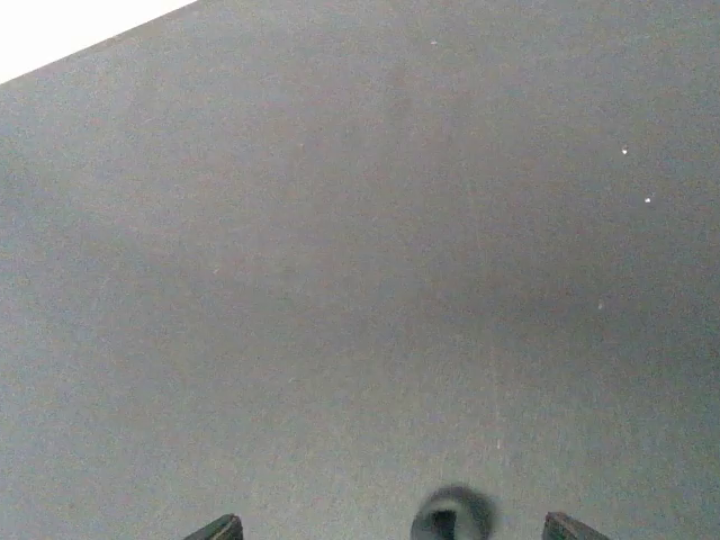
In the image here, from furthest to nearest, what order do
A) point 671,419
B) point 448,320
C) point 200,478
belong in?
point 200,478 → point 448,320 → point 671,419

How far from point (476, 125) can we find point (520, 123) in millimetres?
21

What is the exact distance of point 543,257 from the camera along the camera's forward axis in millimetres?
195

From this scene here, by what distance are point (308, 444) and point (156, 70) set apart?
11.98 inches

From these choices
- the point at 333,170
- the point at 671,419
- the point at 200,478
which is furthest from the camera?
the point at 333,170

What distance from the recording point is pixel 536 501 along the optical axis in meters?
0.167

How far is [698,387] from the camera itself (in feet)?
0.517

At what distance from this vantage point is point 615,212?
0.189 m

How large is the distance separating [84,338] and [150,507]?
0.117 metres

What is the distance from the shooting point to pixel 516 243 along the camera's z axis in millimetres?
203

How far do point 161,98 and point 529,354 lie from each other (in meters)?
0.310

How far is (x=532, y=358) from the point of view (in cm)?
18.4

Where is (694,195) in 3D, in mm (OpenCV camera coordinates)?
(127, -28, 178)

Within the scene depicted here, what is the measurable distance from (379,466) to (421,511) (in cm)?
2.3

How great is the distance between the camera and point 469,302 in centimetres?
20.3

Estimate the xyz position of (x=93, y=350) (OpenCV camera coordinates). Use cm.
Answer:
(-15.7, 4.8, 29.3)

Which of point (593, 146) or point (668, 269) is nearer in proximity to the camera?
point (668, 269)

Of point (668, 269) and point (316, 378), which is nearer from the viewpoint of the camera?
point (668, 269)

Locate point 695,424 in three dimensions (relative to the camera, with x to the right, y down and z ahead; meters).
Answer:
(0.111, 0.051, 0.154)

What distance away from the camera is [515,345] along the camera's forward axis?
18.9cm

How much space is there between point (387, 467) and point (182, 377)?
122mm

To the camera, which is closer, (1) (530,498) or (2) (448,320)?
(1) (530,498)

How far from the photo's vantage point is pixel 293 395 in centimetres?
22.4
